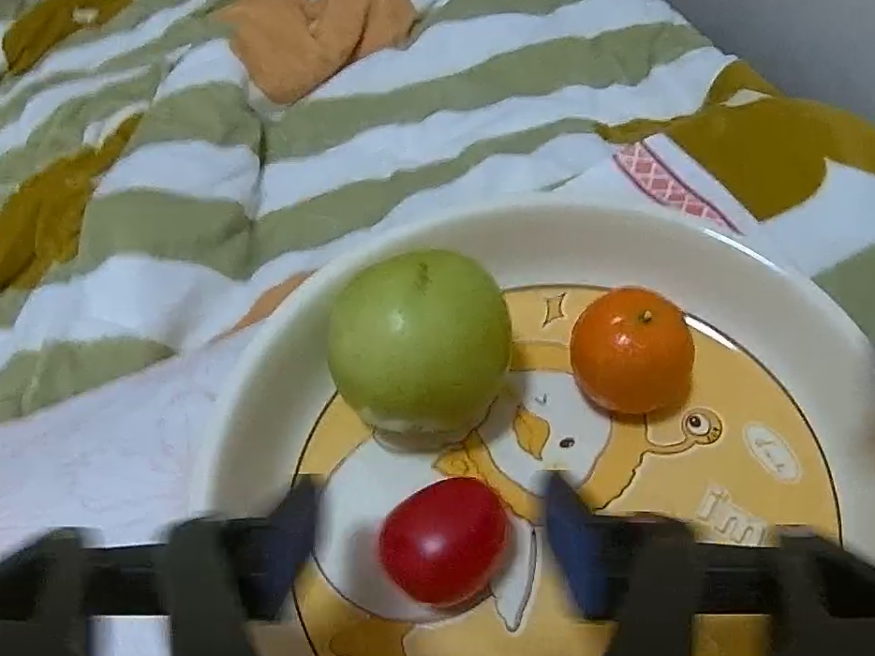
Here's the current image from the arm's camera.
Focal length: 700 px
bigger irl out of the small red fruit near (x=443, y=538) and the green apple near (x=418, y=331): the green apple
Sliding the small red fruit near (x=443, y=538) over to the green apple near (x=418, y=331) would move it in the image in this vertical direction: up.
